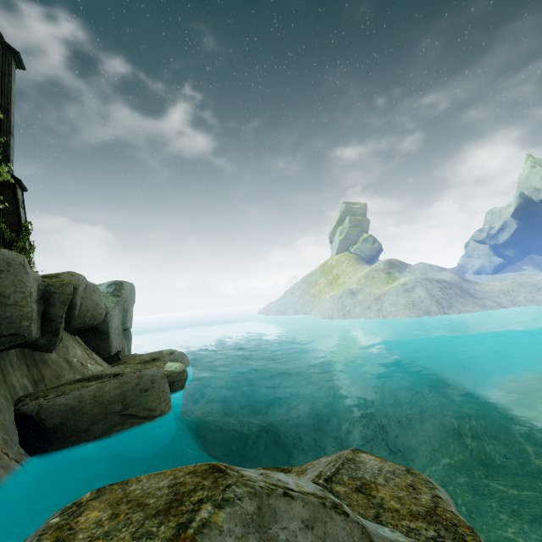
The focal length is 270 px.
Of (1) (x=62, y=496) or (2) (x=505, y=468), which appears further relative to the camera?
(2) (x=505, y=468)

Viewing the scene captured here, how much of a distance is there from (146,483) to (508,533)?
601 inches

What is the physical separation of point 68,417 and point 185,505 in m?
7.35

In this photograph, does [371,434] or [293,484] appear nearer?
[293,484]

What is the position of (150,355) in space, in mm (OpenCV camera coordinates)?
(-5883, 4108, 13211)

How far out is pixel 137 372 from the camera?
324 inches

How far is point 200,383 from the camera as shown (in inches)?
1516

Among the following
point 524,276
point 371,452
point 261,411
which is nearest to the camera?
point 371,452

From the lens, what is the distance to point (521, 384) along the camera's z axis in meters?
19.9

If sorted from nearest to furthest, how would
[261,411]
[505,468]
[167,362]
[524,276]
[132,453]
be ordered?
1. [132,453]
2. [167,362]
3. [505,468]
4. [261,411]
5. [524,276]

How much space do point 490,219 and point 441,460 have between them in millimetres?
64716

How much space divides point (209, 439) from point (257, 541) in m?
17.8

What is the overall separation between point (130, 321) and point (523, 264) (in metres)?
69.2

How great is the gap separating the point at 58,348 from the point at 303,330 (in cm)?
4016

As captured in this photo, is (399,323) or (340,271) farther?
(340,271)

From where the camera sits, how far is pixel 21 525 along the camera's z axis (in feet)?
17.7

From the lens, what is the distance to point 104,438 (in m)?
7.41

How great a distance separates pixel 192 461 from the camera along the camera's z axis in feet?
33.4

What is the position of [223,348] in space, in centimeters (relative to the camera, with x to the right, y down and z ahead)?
(-900, 1484, 5191)

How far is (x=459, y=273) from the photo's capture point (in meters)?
58.9

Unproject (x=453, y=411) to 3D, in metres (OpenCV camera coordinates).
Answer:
(12.48, 9.58, 18.53)

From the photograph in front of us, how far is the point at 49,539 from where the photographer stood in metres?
1.50

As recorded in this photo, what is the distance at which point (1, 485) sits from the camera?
5.73 metres
